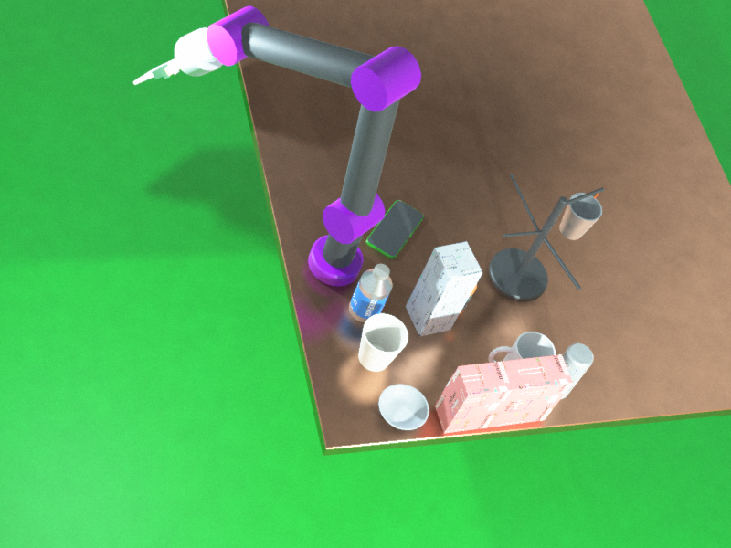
the bowl physical width: 0.10 m.
the cup @ x=579, y=216 aperture needed: 0.06 m.
estimated depth of the bowl: 2.31 m.
object length the cup @ x=579, y=216: 0.09 m.
